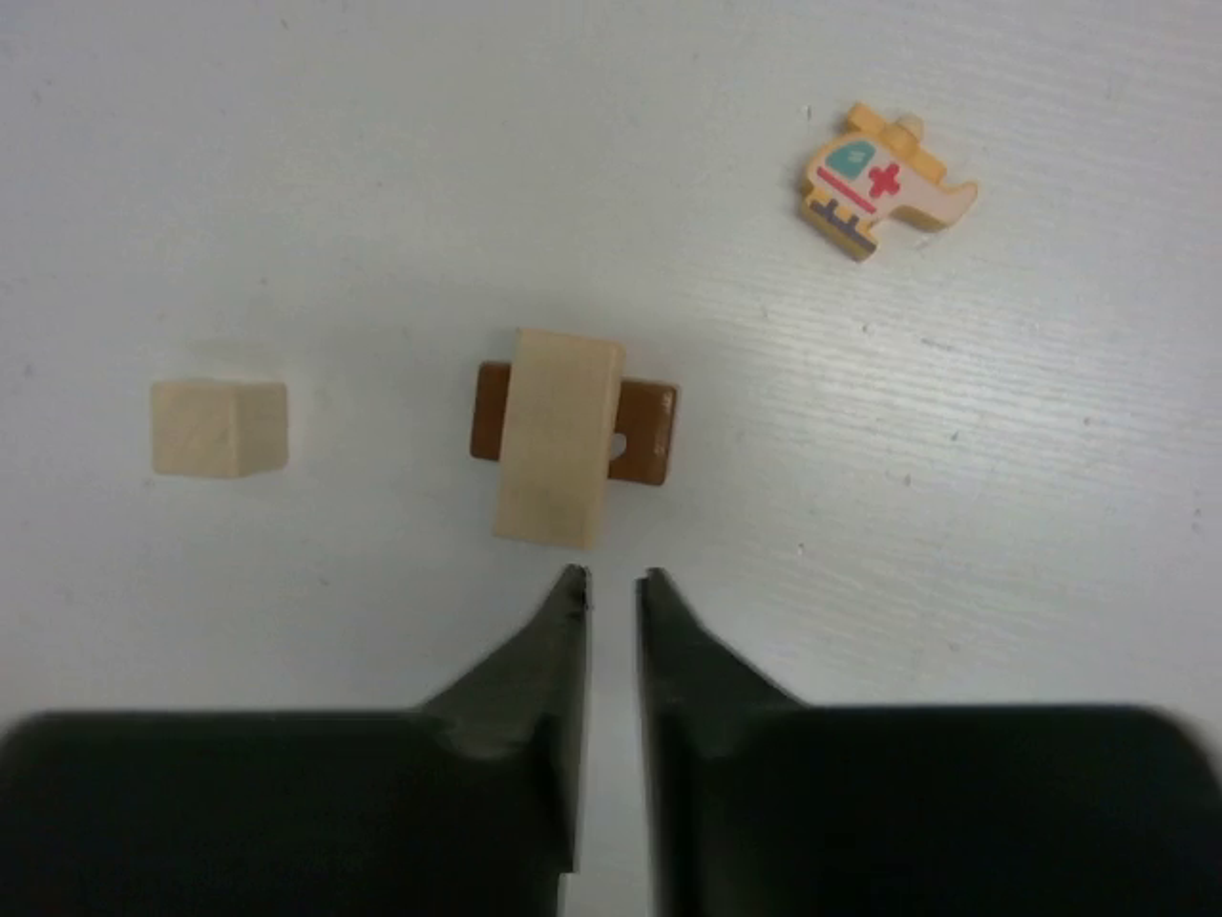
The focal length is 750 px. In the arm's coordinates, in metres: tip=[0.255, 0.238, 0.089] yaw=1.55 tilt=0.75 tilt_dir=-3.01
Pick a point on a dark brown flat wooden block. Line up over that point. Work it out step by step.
Dark brown flat wooden block: at (650, 430)
Where the gripper would land: (658, 503)
Error right in the image ≈ 0.000 m
Error up in the image ≈ 0.025 m
Image right, in the arm's axes = (cos(yaw), sin(yaw)) = (cos(1.55), sin(1.55)) = (0.021, 1.000)
Image up, in the arm's axes = (-sin(yaw), cos(yaw)) = (-1.000, 0.021)
Move = error right × image right + error up × image up = 0.000 × (0.021, 1.000) + 0.025 × (-1.000, 0.021) = (-0.025, 0.001) m
Goal = tip + move = (0.255, 0.238) + (-0.025, 0.001) = (0.230, 0.239) m
Distance to move = √((-0.025)² + 0.001²) = 0.025 m
Lined up before moving (within 0.02 m)? 0.025 ≥ 0.02, so no
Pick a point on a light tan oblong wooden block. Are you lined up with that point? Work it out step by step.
Light tan oblong wooden block: at (558, 436)
Where the gripper would land: (658, 503)
Error right in the image ≈ -0.024 m
Error up in the image ≈ 0.025 m
Image right, in the arm's axes = (cos(yaw), sin(yaw)) = (cos(1.55), sin(1.55)) = (0.021, 1.000)
Image up, in the arm's axes = (-sin(yaw), cos(yaw)) = (-1.000, 0.021)
Move = error right × image right + error up × image up = -0.024 × (0.021, 1.000) + 0.025 × (-1.000, 0.021) = (-0.026, -0.023) m
Goal = tip + move = (0.255, 0.238) + (-0.026, -0.023) = (0.229, 0.215) m
Distance to move = √((-0.026)² + (-0.023)²) = 0.035 m
Lined up (within 0.02 m)? 0.035 ≥ 0.02, so no
